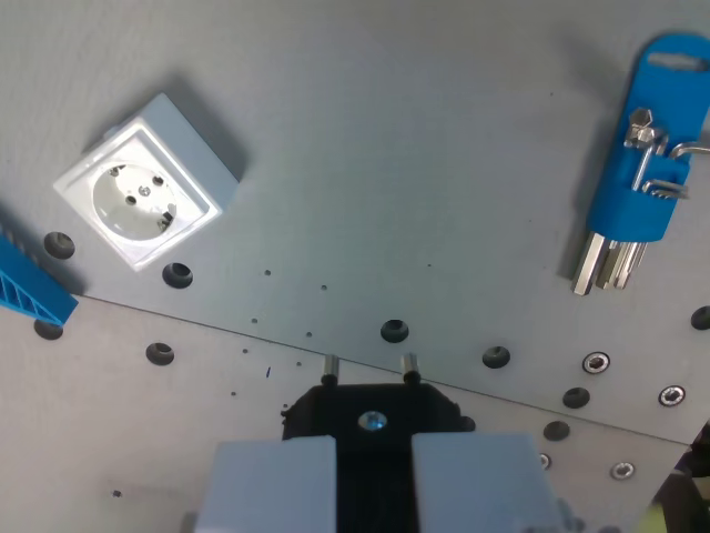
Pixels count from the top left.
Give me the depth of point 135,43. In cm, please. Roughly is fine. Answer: 35 centimetres
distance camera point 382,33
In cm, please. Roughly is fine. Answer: 35 centimetres
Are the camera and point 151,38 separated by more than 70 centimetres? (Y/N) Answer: N
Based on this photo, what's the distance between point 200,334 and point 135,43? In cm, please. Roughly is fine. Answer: 18 centimetres
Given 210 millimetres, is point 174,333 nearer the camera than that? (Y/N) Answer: N
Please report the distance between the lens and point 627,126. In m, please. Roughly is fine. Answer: 0.37 metres
